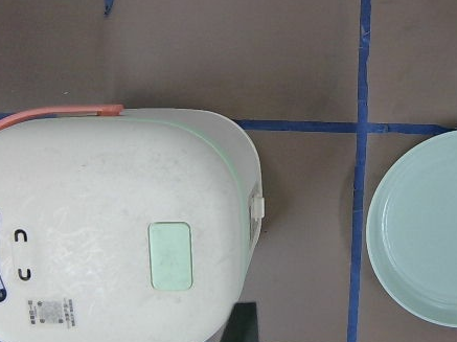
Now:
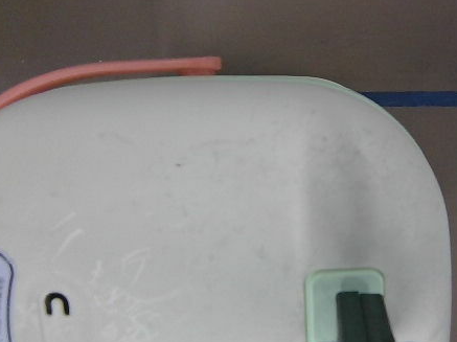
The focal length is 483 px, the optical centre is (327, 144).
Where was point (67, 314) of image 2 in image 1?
[25, 241]
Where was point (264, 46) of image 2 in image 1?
[179, 86]
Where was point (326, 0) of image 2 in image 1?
[222, 57]
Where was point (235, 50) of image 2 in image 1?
[160, 89]
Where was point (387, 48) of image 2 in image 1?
[264, 91]
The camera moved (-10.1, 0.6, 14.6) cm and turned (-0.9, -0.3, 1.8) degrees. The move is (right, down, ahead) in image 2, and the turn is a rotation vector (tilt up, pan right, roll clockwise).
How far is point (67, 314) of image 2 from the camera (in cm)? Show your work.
Match in image 1: (25, 241)
Lens distortion: small
Corrected for the turn = (25, 241) rotated by (0.9, 0.3, -1.8) degrees = (33, 242)
Shift in y = 242 - 314 = -72 px
Pixels from centre = 242 - 144 = 98 px
Depth = (focal length * move down - pixels from centre * move ahead) / shift = (483 * 0.6 - 98 * 14.6) / (-72) = (289.8 - 1430.8) / (-72) = -1141 / (-72) = 15.8 cm
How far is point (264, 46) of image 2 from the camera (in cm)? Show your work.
Match in image 1: (179, 86)
Lens distortion: small
Corrected for the turn = (179, 86) rotated by (0.9, 0.3, -1.8) degrees = (180, 83)
Shift in x = 180 - 264 = -84 px
Pixels from centre = 180 - 327 = -147 px
Depth = (focal length * move right - pixels from centre * move ahead) / shift = (483 * (-10.1) - (-147) * 14.6) / (-84) = (-4878.3 - (-2146.2)) / (-84) = -2732.1 / (-84) = 32.5 cm
